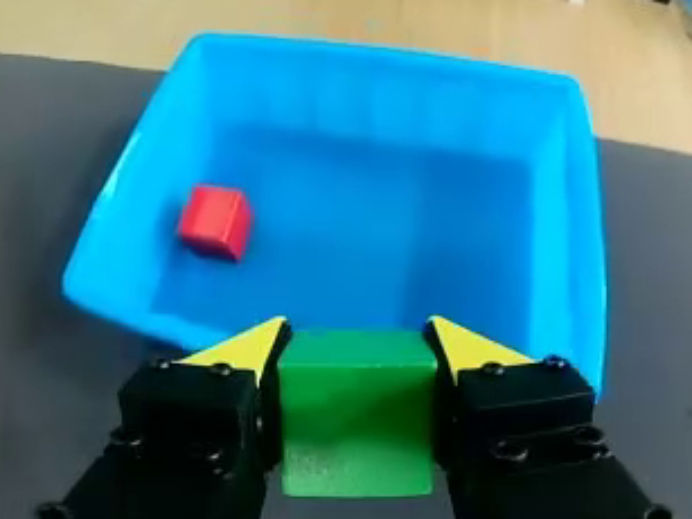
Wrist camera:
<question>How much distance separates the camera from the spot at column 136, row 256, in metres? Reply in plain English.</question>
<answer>The depth of the spot at column 136, row 256 is 0.235 metres.</answer>
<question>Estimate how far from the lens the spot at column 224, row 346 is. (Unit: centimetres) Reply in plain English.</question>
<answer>The z-distance from the camera to the spot at column 224, row 346 is 10.5 centimetres.</answer>
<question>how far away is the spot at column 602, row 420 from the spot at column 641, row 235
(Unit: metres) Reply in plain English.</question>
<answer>The direct distance between the spot at column 641, row 235 and the spot at column 602, row 420 works out to 0.118 metres.</answer>
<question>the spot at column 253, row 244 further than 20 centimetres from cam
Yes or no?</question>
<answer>Yes.</answer>
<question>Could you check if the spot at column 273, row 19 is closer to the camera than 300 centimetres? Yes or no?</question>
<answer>Yes.</answer>
